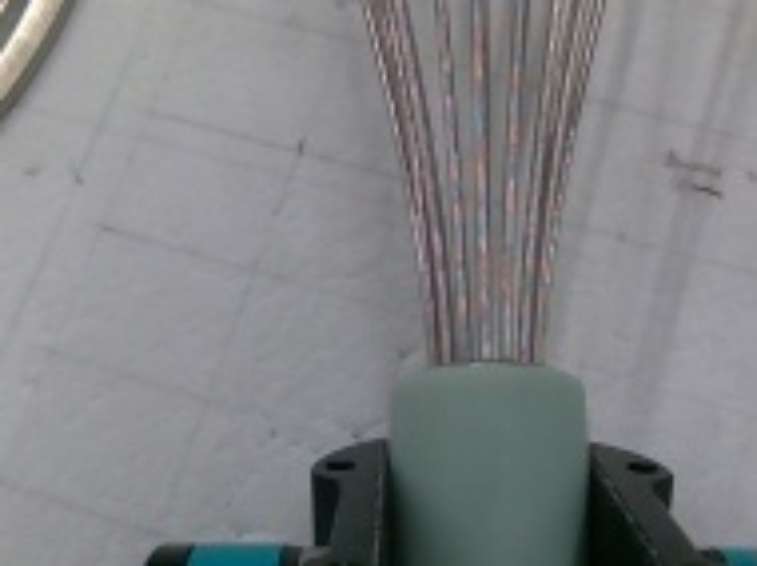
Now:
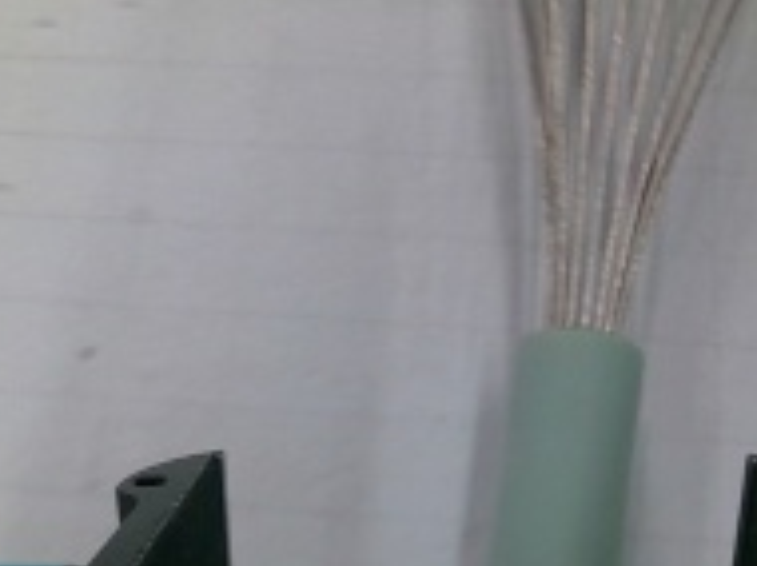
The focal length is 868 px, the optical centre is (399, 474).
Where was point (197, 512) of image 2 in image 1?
on the gripper
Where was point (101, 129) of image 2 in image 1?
out of view
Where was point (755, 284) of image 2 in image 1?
out of view
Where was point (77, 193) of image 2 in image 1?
out of view
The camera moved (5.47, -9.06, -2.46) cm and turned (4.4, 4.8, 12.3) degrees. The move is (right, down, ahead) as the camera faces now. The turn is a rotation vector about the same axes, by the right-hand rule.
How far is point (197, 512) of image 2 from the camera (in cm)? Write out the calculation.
Same point in image 1: it moves with the camera, so can't triangulate
Estimated depth ≈ 9.5 cm
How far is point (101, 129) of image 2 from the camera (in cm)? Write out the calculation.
Same point in image 1: out of view, so can't triangulate
Estimated depth ≈ 18.6 cm
